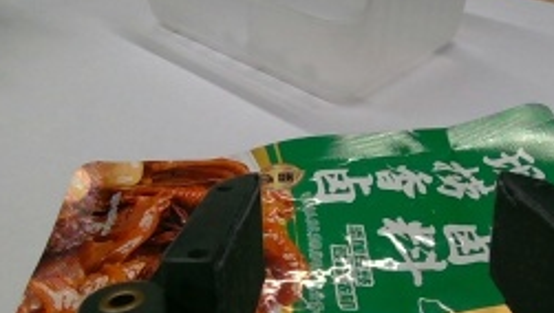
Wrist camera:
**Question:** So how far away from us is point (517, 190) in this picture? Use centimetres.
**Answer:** ~8.8 centimetres

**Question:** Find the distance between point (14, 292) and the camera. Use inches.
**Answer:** ~7.8 inches

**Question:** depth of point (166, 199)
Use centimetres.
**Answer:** ~20.9 centimetres

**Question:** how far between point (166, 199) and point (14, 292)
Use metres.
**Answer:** ~0.066 metres

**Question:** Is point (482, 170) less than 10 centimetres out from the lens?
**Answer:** No

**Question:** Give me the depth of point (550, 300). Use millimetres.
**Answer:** ~74 millimetres

